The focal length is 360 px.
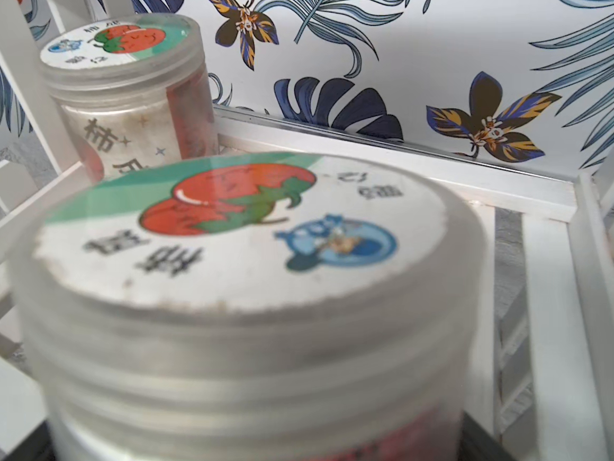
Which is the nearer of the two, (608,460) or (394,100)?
(608,460)

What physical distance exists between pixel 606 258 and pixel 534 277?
0.026m

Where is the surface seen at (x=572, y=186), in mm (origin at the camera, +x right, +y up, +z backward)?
(137, 23, -205)

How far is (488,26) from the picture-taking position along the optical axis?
0.397 m

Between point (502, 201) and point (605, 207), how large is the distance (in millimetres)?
41

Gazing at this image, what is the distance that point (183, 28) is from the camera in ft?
0.553

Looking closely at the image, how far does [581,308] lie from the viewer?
16.7 cm

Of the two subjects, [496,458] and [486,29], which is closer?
[496,458]

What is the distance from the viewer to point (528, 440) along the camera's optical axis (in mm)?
141

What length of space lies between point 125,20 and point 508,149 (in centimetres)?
45.5

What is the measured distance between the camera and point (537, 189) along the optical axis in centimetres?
20.4

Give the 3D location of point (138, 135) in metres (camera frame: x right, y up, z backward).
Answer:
(-0.083, 0.044, -0.163)

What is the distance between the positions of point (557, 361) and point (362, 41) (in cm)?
40.3

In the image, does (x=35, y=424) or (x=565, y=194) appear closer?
(x=35, y=424)

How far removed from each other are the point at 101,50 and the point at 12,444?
0.505ft

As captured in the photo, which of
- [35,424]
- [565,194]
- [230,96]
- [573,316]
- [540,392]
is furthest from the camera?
[230,96]

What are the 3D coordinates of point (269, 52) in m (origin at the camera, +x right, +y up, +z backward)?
(-0.057, 0.245, -0.500)

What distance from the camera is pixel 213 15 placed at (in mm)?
494

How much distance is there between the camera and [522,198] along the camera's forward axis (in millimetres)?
202

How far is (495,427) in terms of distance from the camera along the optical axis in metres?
0.139

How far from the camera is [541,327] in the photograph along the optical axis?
6.35 inches

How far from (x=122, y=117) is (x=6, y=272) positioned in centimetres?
10.3

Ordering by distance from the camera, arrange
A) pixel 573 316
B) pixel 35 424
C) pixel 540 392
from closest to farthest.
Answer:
pixel 35 424, pixel 540 392, pixel 573 316
